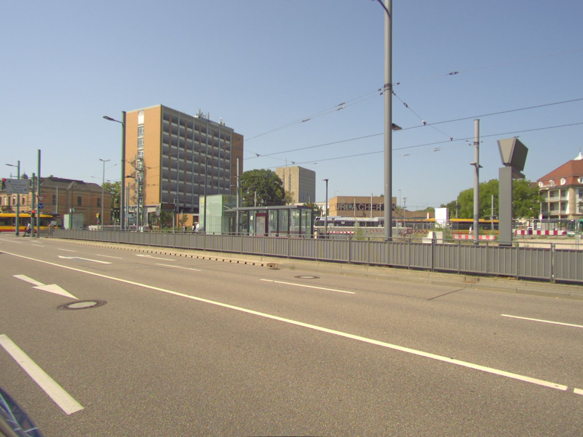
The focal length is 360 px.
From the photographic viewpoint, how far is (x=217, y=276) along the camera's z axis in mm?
10761

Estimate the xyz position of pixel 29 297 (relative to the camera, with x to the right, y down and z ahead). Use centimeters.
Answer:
(-518, 152, 716)

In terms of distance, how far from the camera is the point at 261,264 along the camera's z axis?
14.4 meters

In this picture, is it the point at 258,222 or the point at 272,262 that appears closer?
the point at 272,262

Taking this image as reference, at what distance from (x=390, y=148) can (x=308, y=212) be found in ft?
50.5

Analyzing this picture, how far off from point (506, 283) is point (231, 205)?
2956 cm

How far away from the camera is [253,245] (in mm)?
15592

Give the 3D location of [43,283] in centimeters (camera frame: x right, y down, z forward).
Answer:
(-611, 155, 893)

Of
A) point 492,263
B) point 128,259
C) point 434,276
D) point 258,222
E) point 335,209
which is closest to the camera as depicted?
point 492,263

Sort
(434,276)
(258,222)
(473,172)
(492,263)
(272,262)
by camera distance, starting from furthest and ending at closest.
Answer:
(258,222)
(473,172)
(272,262)
(434,276)
(492,263)

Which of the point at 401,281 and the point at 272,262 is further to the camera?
the point at 272,262

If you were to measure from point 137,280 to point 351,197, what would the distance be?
6930 cm

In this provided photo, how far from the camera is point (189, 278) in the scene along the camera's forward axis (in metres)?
10.0

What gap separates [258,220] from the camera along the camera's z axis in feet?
101

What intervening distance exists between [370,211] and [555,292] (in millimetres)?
69458

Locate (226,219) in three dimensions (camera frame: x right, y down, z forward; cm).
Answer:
(-640, 11, 3584)

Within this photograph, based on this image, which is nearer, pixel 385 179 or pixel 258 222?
pixel 385 179

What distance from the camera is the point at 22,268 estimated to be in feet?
39.4

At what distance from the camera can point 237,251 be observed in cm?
1635

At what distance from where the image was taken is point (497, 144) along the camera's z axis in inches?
379

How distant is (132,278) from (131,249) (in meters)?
13.6

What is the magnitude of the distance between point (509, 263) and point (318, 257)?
6121mm

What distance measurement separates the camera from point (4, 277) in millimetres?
10027
